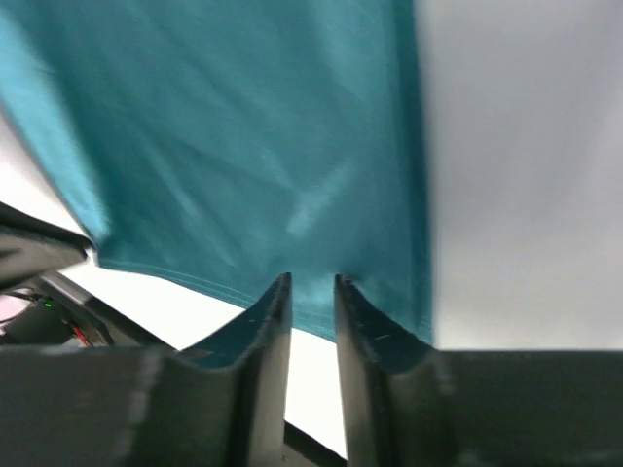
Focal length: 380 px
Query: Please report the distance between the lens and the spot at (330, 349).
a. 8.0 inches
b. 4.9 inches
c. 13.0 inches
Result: a
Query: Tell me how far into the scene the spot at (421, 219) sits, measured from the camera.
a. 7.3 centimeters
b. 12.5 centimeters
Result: b
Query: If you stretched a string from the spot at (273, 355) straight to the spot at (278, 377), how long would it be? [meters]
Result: 0.018 meters.
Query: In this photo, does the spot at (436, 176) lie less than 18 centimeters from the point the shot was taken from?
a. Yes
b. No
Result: a
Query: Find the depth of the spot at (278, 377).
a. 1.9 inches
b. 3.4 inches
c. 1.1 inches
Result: b
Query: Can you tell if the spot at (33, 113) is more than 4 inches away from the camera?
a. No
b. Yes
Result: b
